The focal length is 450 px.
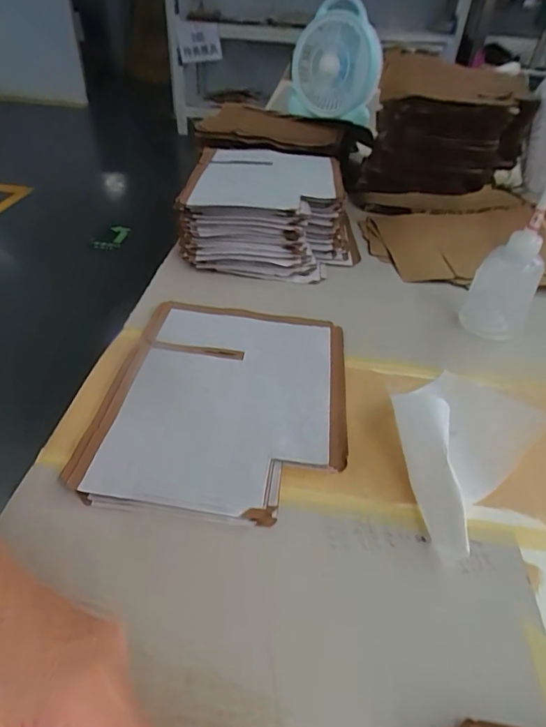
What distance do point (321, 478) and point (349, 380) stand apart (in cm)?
12.6

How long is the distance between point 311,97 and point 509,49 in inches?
64.32

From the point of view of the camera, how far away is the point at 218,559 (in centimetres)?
30.6

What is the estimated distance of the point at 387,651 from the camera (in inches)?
10.70

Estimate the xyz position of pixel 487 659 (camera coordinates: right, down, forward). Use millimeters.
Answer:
(127, 175, 268)

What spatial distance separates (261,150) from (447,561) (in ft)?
2.081

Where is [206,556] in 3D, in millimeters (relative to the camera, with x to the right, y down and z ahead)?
(-45, 130, 306)

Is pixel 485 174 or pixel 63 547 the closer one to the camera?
pixel 63 547

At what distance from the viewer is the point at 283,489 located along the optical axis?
349 mm

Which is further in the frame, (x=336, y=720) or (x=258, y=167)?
(x=258, y=167)

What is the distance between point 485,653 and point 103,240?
2.139 meters

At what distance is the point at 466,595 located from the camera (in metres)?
0.297

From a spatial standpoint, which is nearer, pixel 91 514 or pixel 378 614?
pixel 378 614

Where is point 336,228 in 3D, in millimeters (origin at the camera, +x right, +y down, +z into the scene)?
(86, -182, 610)

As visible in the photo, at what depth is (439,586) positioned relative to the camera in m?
0.301

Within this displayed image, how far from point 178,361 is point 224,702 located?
27.9 cm

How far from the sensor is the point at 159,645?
0.262m

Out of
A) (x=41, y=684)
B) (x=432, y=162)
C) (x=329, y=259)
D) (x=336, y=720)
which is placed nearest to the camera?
(x=41, y=684)

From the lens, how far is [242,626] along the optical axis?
27.7cm

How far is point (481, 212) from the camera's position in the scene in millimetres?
748

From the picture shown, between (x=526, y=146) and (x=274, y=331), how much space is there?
0.620 m

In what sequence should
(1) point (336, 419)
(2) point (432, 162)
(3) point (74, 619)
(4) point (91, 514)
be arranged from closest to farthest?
1. (3) point (74, 619)
2. (4) point (91, 514)
3. (1) point (336, 419)
4. (2) point (432, 162)

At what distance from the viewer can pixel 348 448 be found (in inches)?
15.04
